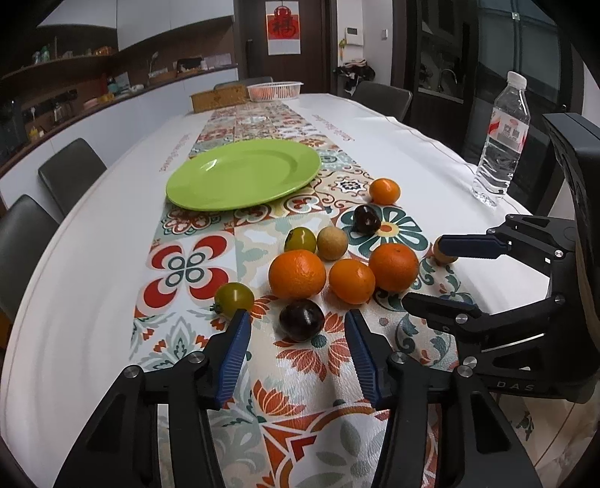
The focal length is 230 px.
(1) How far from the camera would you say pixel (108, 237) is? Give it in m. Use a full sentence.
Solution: The depth of pixel (108, 237) is 0.236 m.
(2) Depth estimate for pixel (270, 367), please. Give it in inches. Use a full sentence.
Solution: The z-distance from the camera to pixel (270, 367) is 5.3 in.
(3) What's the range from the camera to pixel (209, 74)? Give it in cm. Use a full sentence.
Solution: Pixel (209, 74) appears at a camera distance of 134.4 cm.
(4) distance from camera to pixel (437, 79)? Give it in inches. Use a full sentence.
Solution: In this image, the depth of pixel (437, 79) is roughly 68.5 in.
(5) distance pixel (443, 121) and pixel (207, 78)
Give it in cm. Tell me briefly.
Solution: Straight-line distance, pixel (443, 121) to pixel (207, 78): 224.2 cm.
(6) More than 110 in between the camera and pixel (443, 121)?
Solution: no
